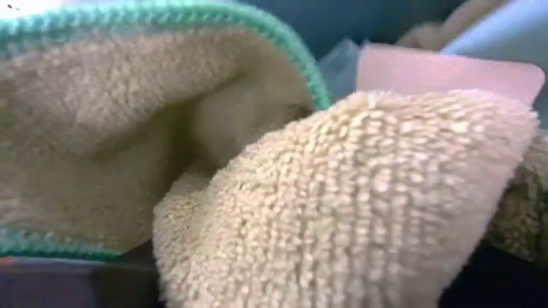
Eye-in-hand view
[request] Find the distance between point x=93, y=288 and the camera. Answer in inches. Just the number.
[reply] 1.4
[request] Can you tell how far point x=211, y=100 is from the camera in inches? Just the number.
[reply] 3.6
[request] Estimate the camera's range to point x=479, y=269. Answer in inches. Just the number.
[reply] 2.2
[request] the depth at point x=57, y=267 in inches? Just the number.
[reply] 1.3
